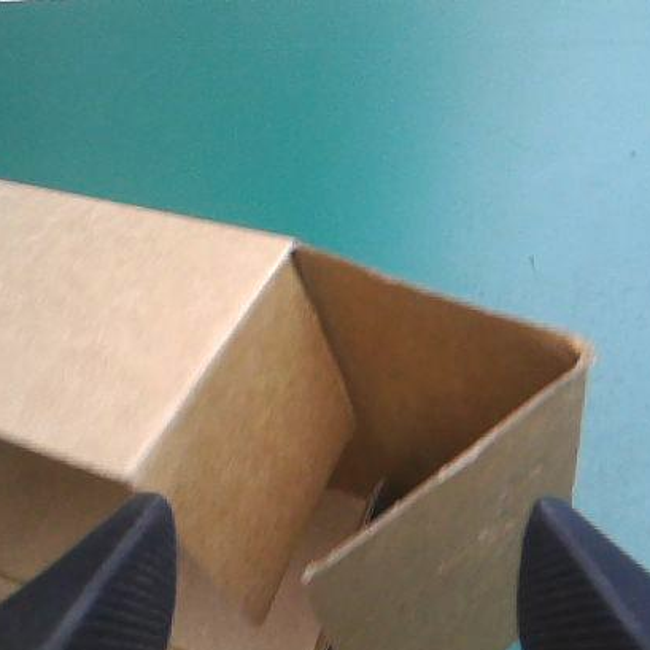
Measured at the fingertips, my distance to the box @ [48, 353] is 165 mm.
